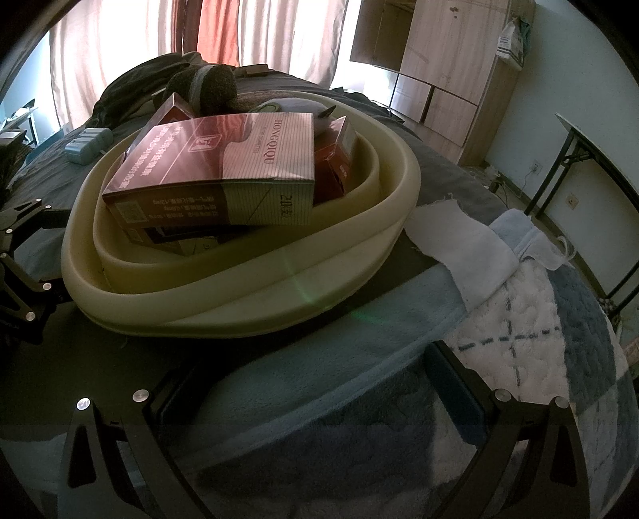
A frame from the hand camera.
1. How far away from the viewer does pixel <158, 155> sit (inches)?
Looks like 3.3 inches.
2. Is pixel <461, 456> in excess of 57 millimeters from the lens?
Yes
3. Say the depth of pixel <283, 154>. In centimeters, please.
The camera is 8.5 centimeters from pixel <283, 154>.
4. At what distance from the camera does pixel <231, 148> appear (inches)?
3.4 inches or so.
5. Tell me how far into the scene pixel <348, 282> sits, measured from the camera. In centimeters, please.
Looks like 9.2 centimeters.
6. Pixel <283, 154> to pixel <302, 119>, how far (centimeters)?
3.1 centimeters or so.
